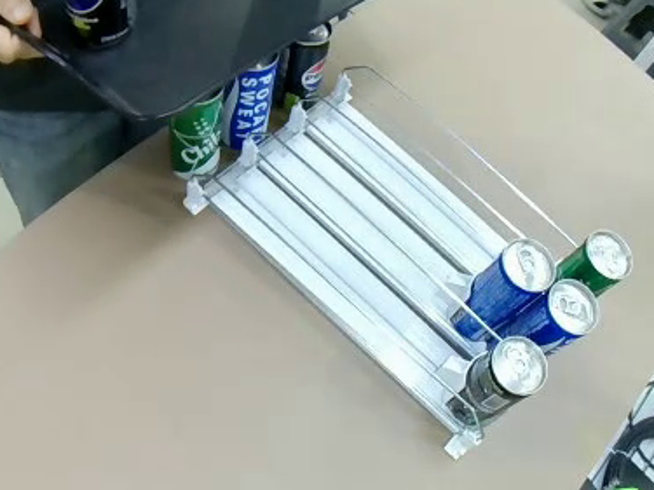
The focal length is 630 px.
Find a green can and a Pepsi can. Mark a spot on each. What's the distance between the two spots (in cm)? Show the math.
Green can: at (599, 262), depth ≈ 55.9 cm
Pepsi can: at (522, 271), depth ≈ 53.5 cm
Offset across the image ≈ 8.1 cm
Depth offset = 55.9 - 53.5 = 2.4 cm
Straight-line distance = √(offset across the image² + depth offset²) = √(8.1² + 2.4²) = 8.4 cm
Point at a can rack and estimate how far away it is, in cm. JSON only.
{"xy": [363, 196], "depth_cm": 67.6}
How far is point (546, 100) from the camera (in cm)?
81.7
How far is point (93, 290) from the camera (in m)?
0.569
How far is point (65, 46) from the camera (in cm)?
40.6
